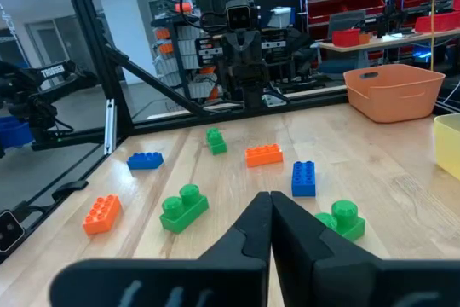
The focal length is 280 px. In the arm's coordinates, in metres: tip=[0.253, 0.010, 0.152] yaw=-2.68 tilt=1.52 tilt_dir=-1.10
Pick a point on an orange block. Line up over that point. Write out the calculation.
Orange block: pixel (100, 217)
Spot straight below the gripper: below the image
Gap right in the image ≈ -0.231 m
Gap up in the image ≈ 0.221 m
Image right, in the arm's axes = (cos(yaw), sin(yaw)) = (cos(-2.68), sin(-2.68)) = (-0.895, -0.445)
Image up, in the arm's axes = (-sin(yaw), cos(yaw)) = (0.445, -0.895)
Move = gap right × image right + gap up × image up = -0.231 × (-0.895, -0.445) + 0.221 × (0.445, -0.895) = (0.305, -0.095) m
Goal = tip + move = (0.253, 0.010) + (0.305, -0.095) = (0.558, -0.085) m
Length of the move = √(0.305² + (-0.095)²) = 0.319 m
Lined up to begin with (within 0.02 m)? 0.319 ≥ 0.02, so no
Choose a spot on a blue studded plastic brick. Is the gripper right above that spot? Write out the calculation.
Blue studded plastic brick: pixel (303, 178)
Spot straight below the gripper: below the image
Gap right in the image ≈ 0.054 m
Gap up in the image ≈ 0.248 m
Image right, in the arm's axes = (cos(yaw), sin(yaw)) = (cos(-2.68), sin(-2.68)) = (-0.895, -0.445)
Image up, in the arm's axes = (-sin(yaw), cos(yaw)) = (0.445, -0.895)
Move = gap right × image right + gap up × image up = 0.054 × (-0.895, -0.445) + 0.248 × (0.445, -0.895) = (0.062, -0.246) m
Goal = tip + move = (0.253, 0.010) + (0.062, -0.246) = (0.315, -0.236) m
Length of the move = √(0.062² + (-0.246)²) = 0.254 m
Lined up (within 0.02 m)? 0.254 ≥ 0.02, so no
